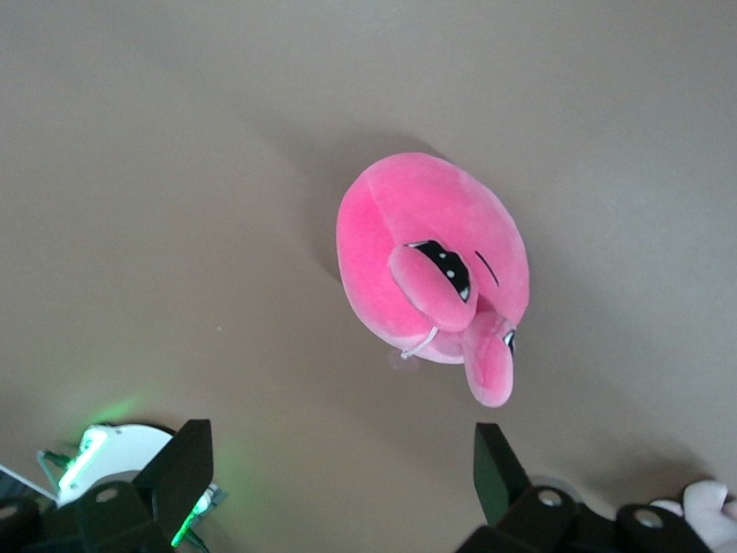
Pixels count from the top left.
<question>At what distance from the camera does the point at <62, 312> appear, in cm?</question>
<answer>51 cm</answer>
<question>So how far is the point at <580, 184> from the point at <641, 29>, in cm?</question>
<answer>12 cm</answer>
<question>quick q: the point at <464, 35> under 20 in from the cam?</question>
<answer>yep</answer>
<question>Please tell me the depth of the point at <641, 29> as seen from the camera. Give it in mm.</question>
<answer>344 mm</answer>
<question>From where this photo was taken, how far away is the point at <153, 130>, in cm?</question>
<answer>41 cm</answer>
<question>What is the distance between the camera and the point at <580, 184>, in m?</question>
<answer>0.39 m</answer>
